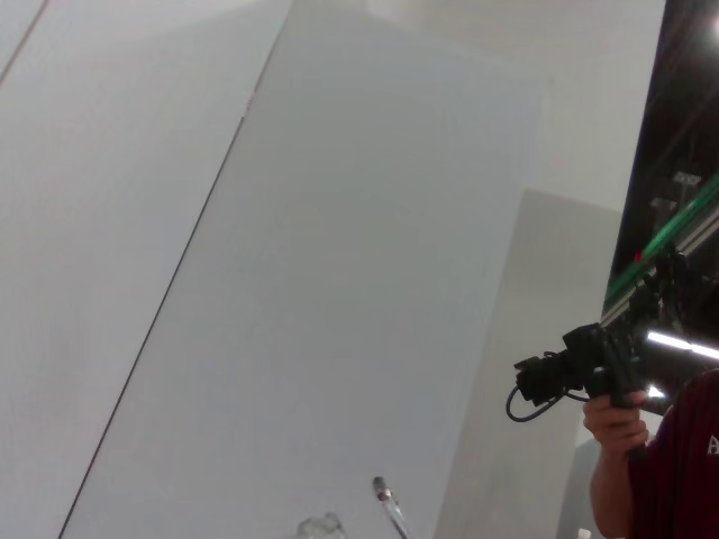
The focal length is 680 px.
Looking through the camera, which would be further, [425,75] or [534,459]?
[534,459]

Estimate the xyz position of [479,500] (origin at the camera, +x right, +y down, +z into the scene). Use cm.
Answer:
(33.6, 60.5, 182.7)

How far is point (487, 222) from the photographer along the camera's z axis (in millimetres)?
914

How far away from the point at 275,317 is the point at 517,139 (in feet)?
1.38

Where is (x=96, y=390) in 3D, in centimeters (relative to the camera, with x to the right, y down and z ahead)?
(-27.5, 12.6, 74.0)

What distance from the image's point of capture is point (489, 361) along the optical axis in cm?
195.2

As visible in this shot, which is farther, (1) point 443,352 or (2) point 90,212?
(1) point 443,352

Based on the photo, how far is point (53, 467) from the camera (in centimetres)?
69.8

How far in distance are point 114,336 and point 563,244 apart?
1599 mm

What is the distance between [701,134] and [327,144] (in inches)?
209.18

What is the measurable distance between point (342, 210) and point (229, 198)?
146 mm

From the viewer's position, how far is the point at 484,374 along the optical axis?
1.94 m

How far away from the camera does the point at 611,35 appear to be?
7.502 ft

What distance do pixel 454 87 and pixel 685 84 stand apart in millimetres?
4757

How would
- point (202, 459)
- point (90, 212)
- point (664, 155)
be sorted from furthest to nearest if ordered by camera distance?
1. point (664, 155)
2. point (202, 459)
3. point (90, 212)

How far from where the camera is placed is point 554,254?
6.737 ft

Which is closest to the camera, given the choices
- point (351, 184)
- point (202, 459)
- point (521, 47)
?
point (202, 459)

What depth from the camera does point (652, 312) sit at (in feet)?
4.41

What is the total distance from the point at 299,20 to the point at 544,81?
366 millimetres

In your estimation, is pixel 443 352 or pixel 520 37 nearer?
pixel 443 352

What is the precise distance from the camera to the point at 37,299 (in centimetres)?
59.8

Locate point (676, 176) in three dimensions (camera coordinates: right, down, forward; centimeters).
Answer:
(275.9, -81.8, 587.6)

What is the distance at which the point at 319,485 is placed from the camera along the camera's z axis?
2.591ft
